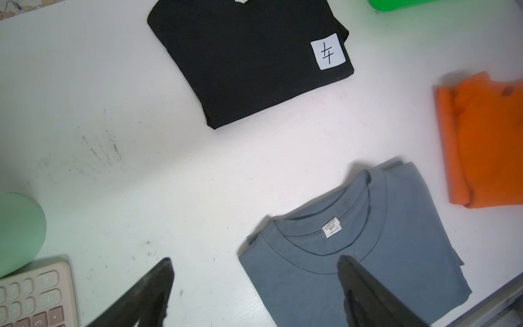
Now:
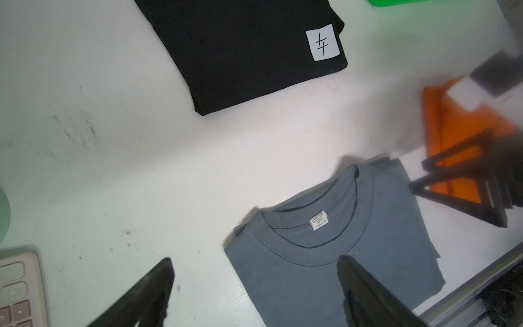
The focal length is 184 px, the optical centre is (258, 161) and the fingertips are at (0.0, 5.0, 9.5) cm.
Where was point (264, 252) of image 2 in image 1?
[277, 260]
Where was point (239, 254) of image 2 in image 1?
[253, 262]
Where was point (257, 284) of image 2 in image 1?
[272, 292]
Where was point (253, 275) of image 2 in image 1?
[267, 283]
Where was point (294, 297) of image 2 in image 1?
[309, 306]
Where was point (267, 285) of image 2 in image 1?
[282, 293]
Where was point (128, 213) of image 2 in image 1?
[148, 224]
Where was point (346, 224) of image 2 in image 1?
[360, 231]
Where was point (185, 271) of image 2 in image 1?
[201, 279]
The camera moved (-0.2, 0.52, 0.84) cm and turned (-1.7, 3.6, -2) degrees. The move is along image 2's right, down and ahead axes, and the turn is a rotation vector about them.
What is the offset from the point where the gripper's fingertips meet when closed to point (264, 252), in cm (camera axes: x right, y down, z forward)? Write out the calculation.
In image 1: (277, 260)
Lens distortion: small
Without the rotation = (277, 260) rotated by (1.7, -3.6, 2) degrees = (262, 253)
Parallax in x = 262 - 264 = -2 px, too small to triangulate
Estimated depth ~ 26.0 cm
Right of the camera ~ 0.9 cm
Down from the camera ~ 12.1 cm
From the fingertips = (right, down, depth) - fingertips = (0.9, 12.1, 26.0) - (0.0, 5.0, 9.5) = (0.9, 7.1, 16.5) cm
Between the fingers? no
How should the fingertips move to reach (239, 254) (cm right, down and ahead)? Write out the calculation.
In image 1: (253, 262)
Lens distortion: small
Without the rotation = (253, 262) rotated by (1.7, -3.6, 2) degrees = (238, 255)
Parallax in x = 238 - 239 = -1 px, too small to triangulate
Estimated depth ~ 25.8 cm
Right of the camera ~ -2.6 cm
Down from the camera ~ 12.3 cm
From the fingertips = (right, down, depth) - fingertips = (-2.6, 12.3, 25.8) - (0.0, 5.0, 9.5) = (-2.6, 7.3, 16.3) cm
Between the fingers? no
